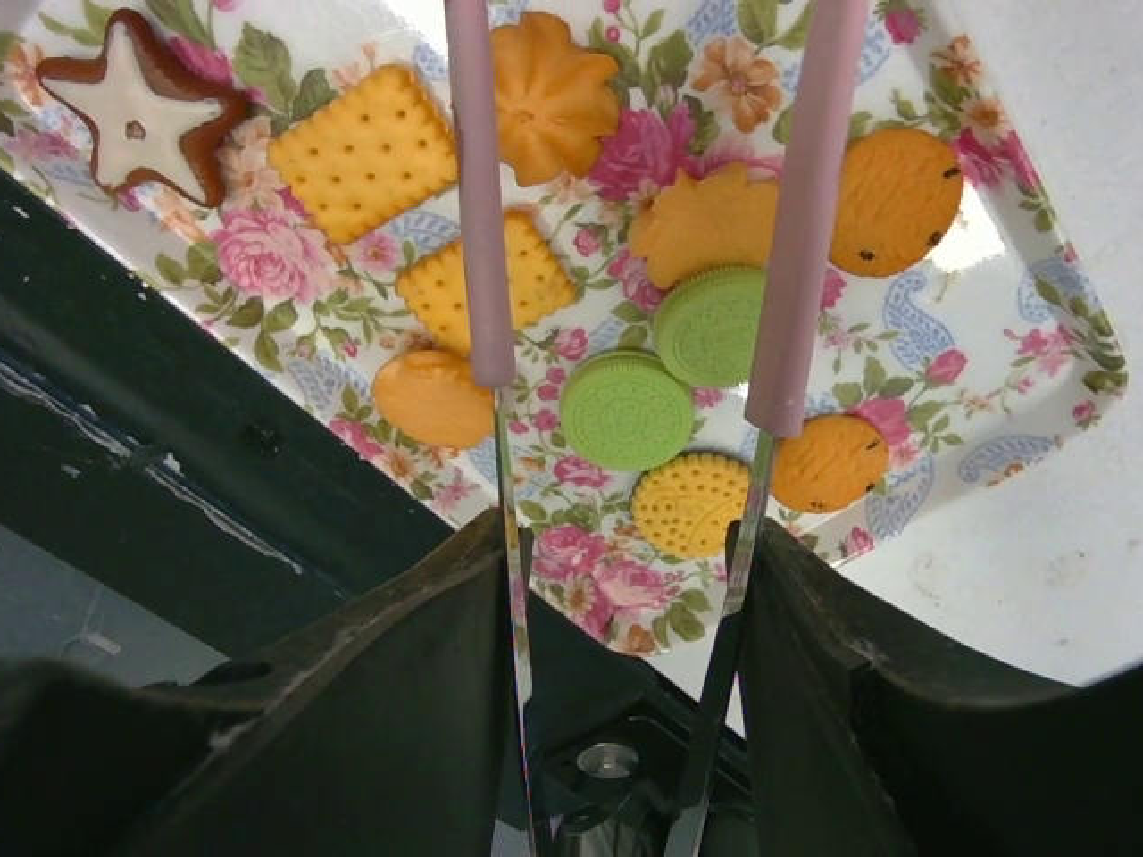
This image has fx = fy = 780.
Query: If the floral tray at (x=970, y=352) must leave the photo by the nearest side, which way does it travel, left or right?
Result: Right.
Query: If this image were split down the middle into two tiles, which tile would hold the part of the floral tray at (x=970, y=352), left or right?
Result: Right.
